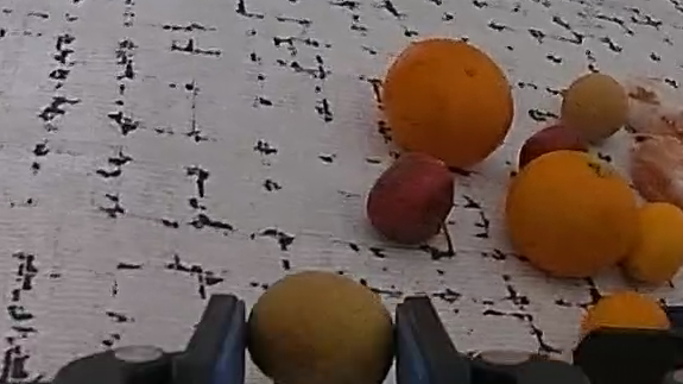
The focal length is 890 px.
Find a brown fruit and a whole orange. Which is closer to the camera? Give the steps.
Brown fruit: pixel (409, 202), depth ~ 24.0 cm
Whole orange: pixel (442, 94), depth ~ 27.2 cm
Depths: 24.0 < 27.2
Answer: brown fruit
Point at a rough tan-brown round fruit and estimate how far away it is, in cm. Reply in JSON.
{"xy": [594, 105], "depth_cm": 32.0}
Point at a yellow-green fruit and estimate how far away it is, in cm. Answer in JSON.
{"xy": [317, 331], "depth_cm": 13.8}
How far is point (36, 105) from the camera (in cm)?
25.7
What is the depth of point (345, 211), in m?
0.254
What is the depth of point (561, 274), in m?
0.248
